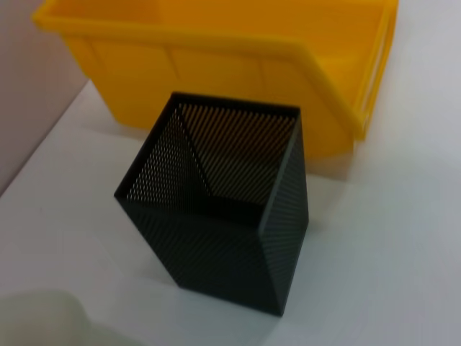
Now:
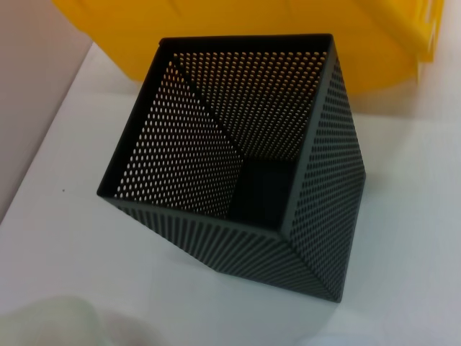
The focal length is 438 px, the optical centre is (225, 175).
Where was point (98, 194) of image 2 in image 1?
[115, 195]
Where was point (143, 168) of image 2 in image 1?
[146, 184]
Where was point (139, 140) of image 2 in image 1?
[146, 162]
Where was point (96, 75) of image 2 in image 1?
[84, 114]
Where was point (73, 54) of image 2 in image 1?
[66, 93]
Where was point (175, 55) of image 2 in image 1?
[180, 104]
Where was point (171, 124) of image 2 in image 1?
[168, 156]
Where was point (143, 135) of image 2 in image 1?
[150, 159]
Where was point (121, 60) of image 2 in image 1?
[115, 104]
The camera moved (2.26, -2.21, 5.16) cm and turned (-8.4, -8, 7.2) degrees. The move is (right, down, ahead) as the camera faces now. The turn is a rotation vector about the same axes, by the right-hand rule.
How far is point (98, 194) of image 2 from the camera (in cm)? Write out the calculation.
Match in image 1: (115, 195)
Lens distortion: small
Without the rotation = (115, 195) rotated by (8.4, 8, -7.2) degrees = (177, 141)
Parallax in x = 177 - 98 = 79 px
Pixels from centre = 177 - 225 = -48 px
Depth = (focal length * move right - pixels from centre * move ahead) / parallax = (438 * 2.26 - (-48) * 5.16) / 79 = (989.88 - (-247.68)) / 79 = 1237.56 / 79 = 15.7 cm
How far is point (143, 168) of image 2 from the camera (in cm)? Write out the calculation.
Match in image 1: (146, 184)
Lens distortion: small
Without the rotation = (146, 184) rotated by (8.4, 8, -7.2) degrees = (205, 126)
Parallax in x = 205 - 143 = 62 px
Pixels from centre = 205 - 225 = -20 px
Depth = (focal length * move right - pixels from centre * move ahead) / parallax = (438 * 2.26 - (-20) * 5.16) / 62 = (989.88 - (-103.2)) / 62 = 1093.08 / 62 = 17.6 cm
